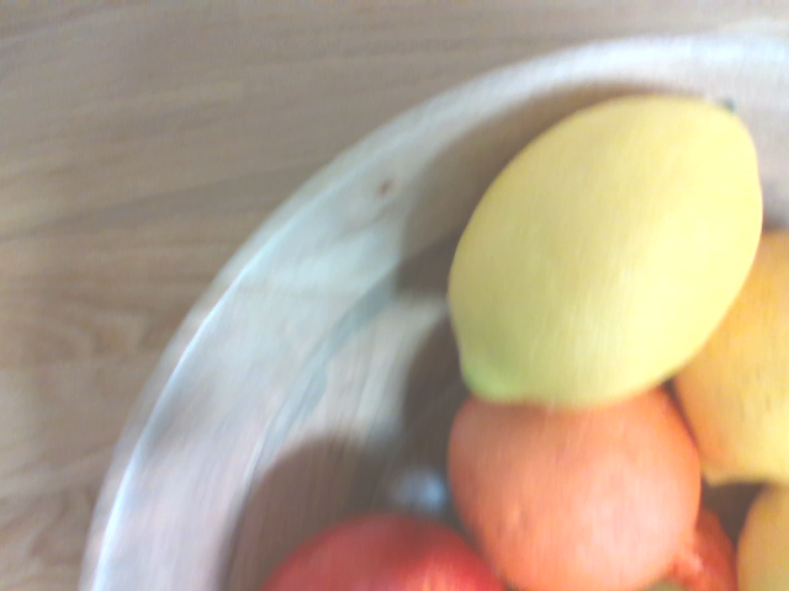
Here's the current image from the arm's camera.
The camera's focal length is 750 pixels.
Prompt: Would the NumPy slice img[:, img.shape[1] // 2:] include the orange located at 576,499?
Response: yes

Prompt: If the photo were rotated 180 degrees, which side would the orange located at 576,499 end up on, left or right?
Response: left

